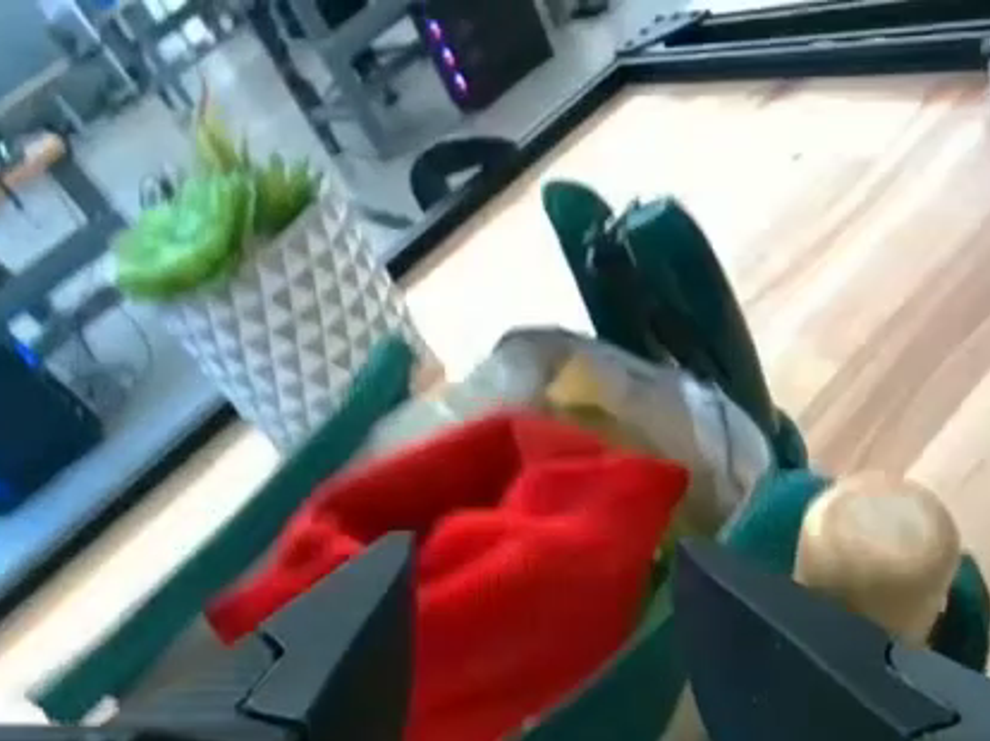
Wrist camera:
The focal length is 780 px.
(1) What's the straight-line gap from fingertip to the wooden handle at <881, 546>, in centimetres? No need to be exact.
Solution: 5
